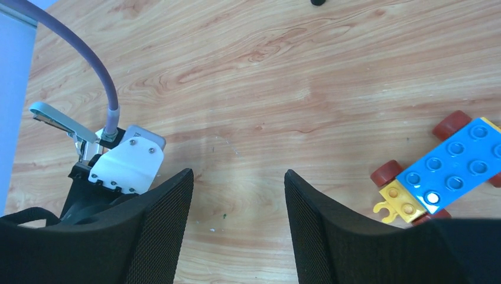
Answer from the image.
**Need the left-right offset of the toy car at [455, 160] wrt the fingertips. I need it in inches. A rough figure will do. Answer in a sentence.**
The left-right offset of the toy car at [455, 160] with respect to the end effector is 6 inches to the right.

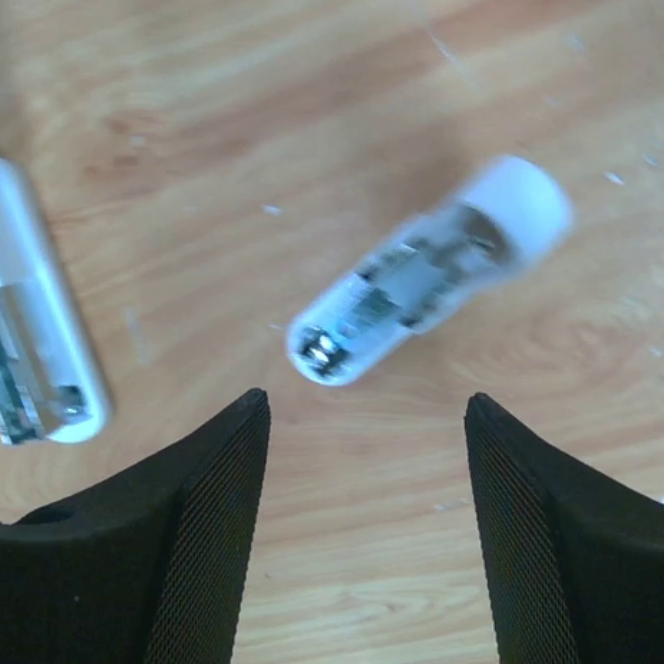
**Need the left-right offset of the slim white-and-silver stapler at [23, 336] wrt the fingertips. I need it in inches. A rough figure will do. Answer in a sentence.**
The left-right offset of the slim white-and-silver stapler at [23, 336] with respect to the end effector is 5 inches to the left.

